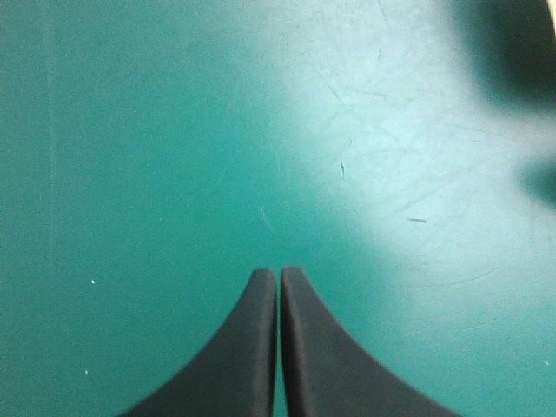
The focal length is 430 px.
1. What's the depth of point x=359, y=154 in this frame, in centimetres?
24.2
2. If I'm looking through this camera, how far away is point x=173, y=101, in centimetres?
25.9
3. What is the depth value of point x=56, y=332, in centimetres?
26.5
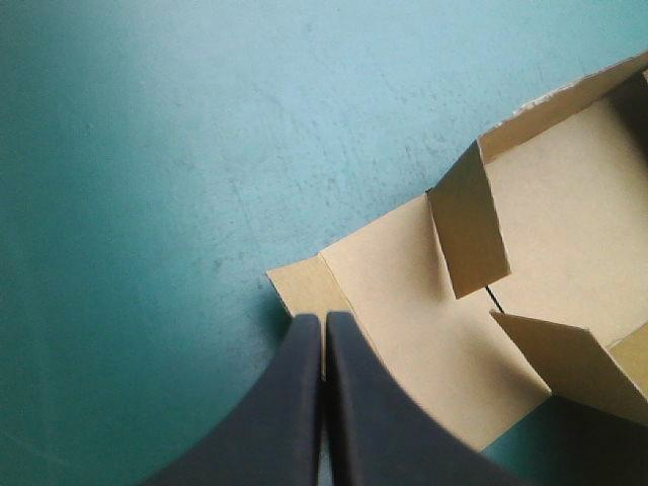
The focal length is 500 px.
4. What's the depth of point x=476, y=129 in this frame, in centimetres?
42.4
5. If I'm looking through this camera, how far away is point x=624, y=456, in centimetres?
36.5
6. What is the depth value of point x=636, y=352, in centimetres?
35.0
